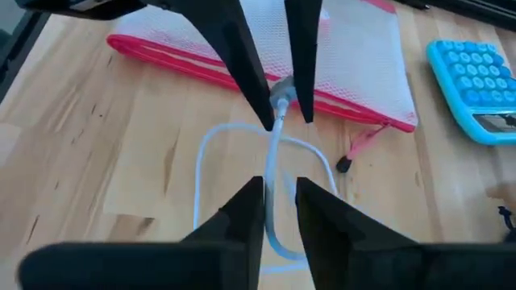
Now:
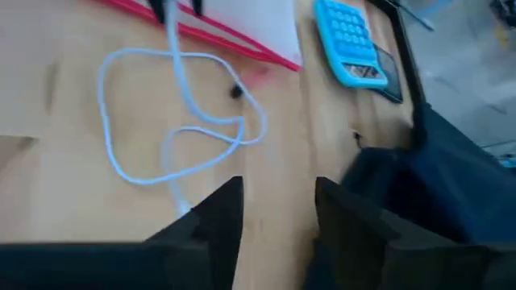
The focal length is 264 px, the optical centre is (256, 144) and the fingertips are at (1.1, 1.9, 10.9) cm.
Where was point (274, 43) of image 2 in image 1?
[383, 103]
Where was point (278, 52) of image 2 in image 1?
[387, 114]
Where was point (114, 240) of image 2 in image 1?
out of view
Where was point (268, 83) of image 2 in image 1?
[377, 146]
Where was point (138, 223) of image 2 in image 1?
out of view
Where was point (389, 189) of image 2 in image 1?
out of view
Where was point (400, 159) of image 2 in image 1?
out of view
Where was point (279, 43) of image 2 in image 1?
[387, 104]
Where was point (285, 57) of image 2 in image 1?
[396, 118]
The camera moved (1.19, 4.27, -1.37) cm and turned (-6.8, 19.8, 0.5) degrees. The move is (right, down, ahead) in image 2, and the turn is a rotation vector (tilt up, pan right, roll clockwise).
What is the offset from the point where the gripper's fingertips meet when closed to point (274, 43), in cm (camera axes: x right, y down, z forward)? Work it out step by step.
Match in image 1: (383, 103)
Lens distortion: small
With the camera's turn undone = (383, 103) rotated by (6.8, -19.8, -0.5) degrees = (284, 75)
Parallax in y = 75 - 43 = 32 px
Pixels from centre = 75 - 144 = -69 px
Depth = (focal length * move down - pixels from centre * move ahead) / parallax = (264 * 4.27 - (-69) * (-1.37)) / 32 = (1127.28 - 94.53) / 32 = 1032.75 / 32 = 32.3 cm
Right of the camera = (x - centre x) * depth / focal length = (274 - 256) * 32.3 / 264 = 2.2 cm
Down from the camera = (y - centre y) * depth / focal length = (43 - 144) * 32.3 / 264 = -12.4 cm
Offset = (right, down, depth) - fingertips = (2.2, -12.4, 32.3) - (1.1, 1.9, 10.9) = (1.1, -14.3, 21.4) cm
Between the fingers? no
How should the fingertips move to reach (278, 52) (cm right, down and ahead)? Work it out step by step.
Match in image 1: (387, 114)
Lens distortion: small
With the camera's turn undone = (387, 114) rotated by (6.8, -19.8, -0.5) degrees = (287, 85)
Parallax in y = 85 - 52 = 33 px
Pixels from centre = 85 - 144 = -59 px
Depth = (focal length * move down - pixels from centre * move ahead) / parallax = (264 * 4.27 - (-59) * (-1.37)) / 33 = (1127.28 - 80.83) / 33 = 1046.45 / 33 = 31.7 cm
Right of the camera = (x - centre x) * depth / focal length = (278 - 256) * 31.7 / 264 = 2.6 cm
Down from the camera = (y - centre y) * depth / focal length = (52 - 144) * 31.7 / 264 = -11.0 cm
Offset = (right, down, depth) - fingertips = (2.6, -11.0, 31.7) - (1.1, 1.9, 10.9) = (1.5, -12.9, 20.8) cm
Between the fingers? no
